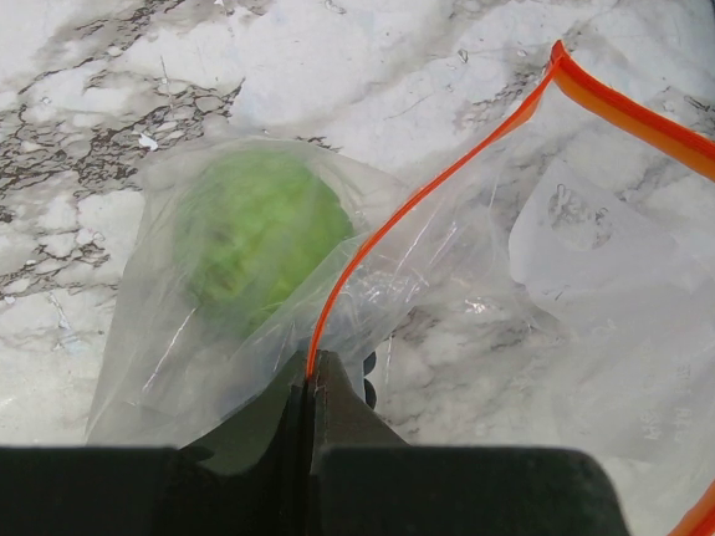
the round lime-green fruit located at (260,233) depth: 0.209m
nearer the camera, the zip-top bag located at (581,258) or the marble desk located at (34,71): the marble desk
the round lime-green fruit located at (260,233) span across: 0.080m
